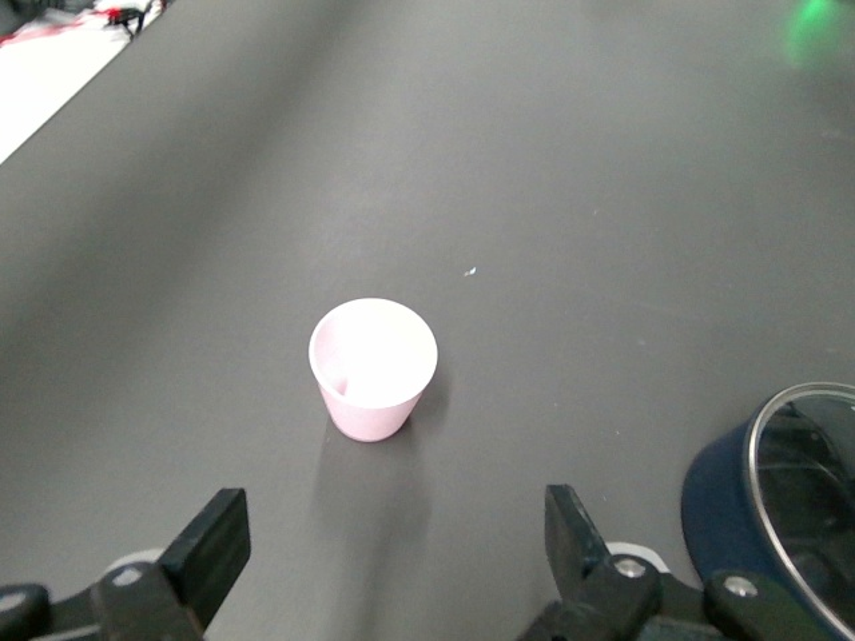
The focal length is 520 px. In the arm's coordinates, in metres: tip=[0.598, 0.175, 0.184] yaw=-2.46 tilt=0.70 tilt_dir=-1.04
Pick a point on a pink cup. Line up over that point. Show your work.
Pink cup: at (384, 383)
Spot straight below the gripper: (381, 595)
Gap right in the picture ≈ -0.004 m
Gap up in the picture ≈ 0.137 m
Picture right, in the arm's axes = (cos(yaw), sin(yaw)) = (cos(-2.46), sin(-2.46)) = (-0.777, -0.630)
Picture up, in the arm's axes = (-sin(yaw), cos(yaw)) = (0.630, -0.777)
Move = gap right × picture right + gap up × picture up = -0.004 × (-0.777, -0.630) + 0.137 × (0.630, -0.777) = (0.089, -0.104) m
New position = tip + move = (0.598, 0.175) + (0.089, -0.104) = (0.687, 0.071) m
Distance to move = √(0.089² + (-0.104)²) = 0.137 m
Lined up to begin with (within 0.02 m)? 0.137 ≥ 0.02, so no
